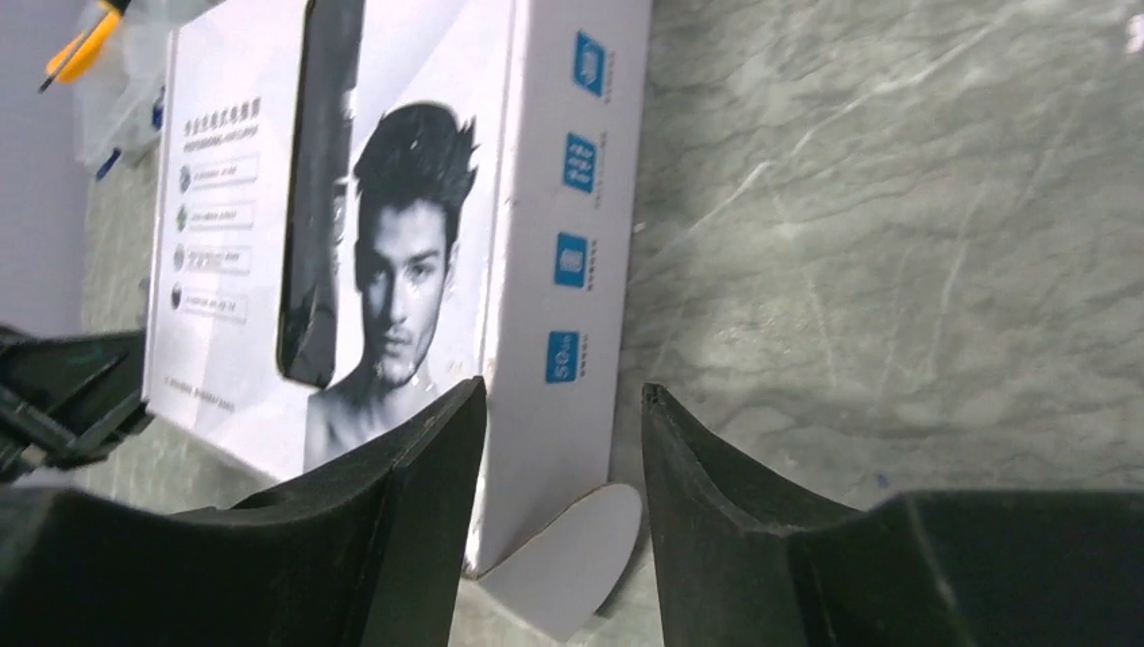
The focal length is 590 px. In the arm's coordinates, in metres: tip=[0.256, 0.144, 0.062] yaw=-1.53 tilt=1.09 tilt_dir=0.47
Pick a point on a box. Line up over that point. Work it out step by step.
Box: at (402, 134)
Going straight down, the gripper lands at: (669, 387)
Error right in the image ≈ -0.057 m
Error up in the image ≈ 0.078 m
Image right, in the arm's axes = (cos(yaw), sin(yaw)) = (cos(-1.53), sin(-1.53)) = (0.041, -0.999)
Image up, in the arm's axes = (-sin(yaw), cos(yaw)) = (0.999, 0.041)
Move = error right × image right + error up × image up = -0.057 × (0.041, -0.999) + 0.078 × (0.999, 0.041) = (0.076, 0.060) m
Goal = tip + move = (0.256, 0.144) + (0.076, 0.060) = (0.332, 0.204) m
Distance to move = √(0.076² + 0.060²) = 0.097 m
Lined up already (within 0.02 m)? 0.097 ≥ 0.02, so no
